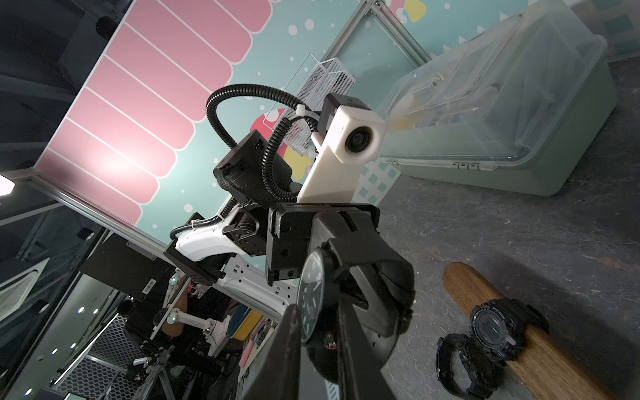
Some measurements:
wrist view, fingers at the wooden stand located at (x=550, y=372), up or down? Answer in a sentence.
In image space, the end effector points at the wooden stand after moving down.
How far does the TCP still need to travel forward to reach the level of the black watch located at (x=501, y=318)? Answer in a sentence.
The fingertips would draw level with the black watch located at (x=501, y=318) after a forward move of 0.102 metres.
How far in front of the end effector tip, along its axis, is the wooden stand? Answer in a sentence.
The gripper's remaining advance to be level with the wooden stand is 0.059 metres.
What's the horizontal offset of the black watch located at (x=501, y=318) from the tool tip in this view? Answer in a sentence.
The lateral shift required before the jaws line up with the black watch located at (x=501, y=318) is 0.204 metres right.
Determine the left-right offset of the wooden stand from the fingertips. Answer in a sentence.
Measured sideways from the fingers, the position of the wooden stand is 0.222 metres right.
